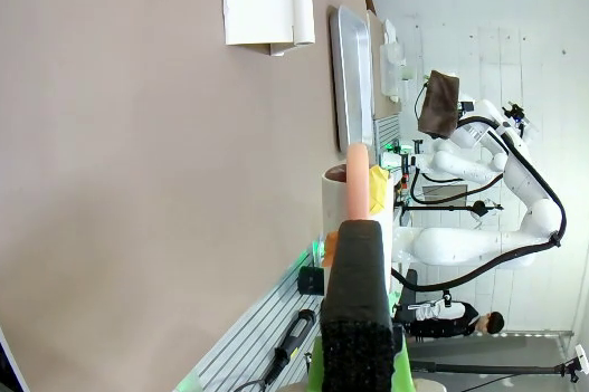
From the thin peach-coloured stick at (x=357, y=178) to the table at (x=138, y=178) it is 22 centimetres.
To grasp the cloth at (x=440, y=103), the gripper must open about 9 centimetres.
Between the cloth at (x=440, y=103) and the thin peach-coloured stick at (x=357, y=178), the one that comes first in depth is the thin peach-coloured stick.
